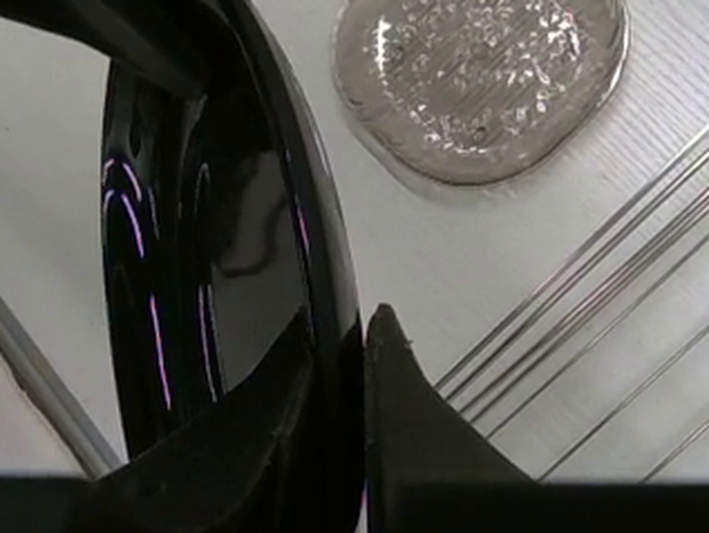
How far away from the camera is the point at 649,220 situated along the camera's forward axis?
42.5 cm

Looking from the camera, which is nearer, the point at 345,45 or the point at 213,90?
the point at 213,90

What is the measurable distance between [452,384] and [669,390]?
10.5cm

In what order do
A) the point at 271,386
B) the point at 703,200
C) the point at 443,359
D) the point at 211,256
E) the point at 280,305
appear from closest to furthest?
the point at 271,386 < the point at 280,305 < the point at 211,256 < the point at 703,200 < the point at 443,359

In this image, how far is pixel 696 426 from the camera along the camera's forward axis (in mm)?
408

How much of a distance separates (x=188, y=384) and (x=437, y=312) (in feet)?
0.817

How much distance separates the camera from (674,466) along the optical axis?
409mm

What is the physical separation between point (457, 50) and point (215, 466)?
40.4 centimetres

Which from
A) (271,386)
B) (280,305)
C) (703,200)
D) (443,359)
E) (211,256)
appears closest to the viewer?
(271,386)

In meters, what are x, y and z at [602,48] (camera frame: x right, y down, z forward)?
(0.125, -0.109, 0.430)

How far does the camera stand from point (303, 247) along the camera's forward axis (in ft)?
0.415

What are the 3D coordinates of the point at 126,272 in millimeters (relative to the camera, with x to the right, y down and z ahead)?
(-60, 1, 234)

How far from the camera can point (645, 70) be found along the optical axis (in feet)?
1.422

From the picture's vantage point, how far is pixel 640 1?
1.436 feet

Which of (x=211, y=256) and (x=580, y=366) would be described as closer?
(x=211, y=256)

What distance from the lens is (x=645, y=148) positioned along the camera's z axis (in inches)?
16.90

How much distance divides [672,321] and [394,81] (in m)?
0.187

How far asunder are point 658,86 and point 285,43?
20.7cm

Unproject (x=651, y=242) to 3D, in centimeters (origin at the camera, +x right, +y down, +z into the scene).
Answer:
(14.6, -1.2, 42.3)

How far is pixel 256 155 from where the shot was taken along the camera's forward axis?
174 millimetres

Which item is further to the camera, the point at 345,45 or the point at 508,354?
the point at 345,45

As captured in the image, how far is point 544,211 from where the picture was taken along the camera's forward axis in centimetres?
44.1

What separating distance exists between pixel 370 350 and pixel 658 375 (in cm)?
33.1
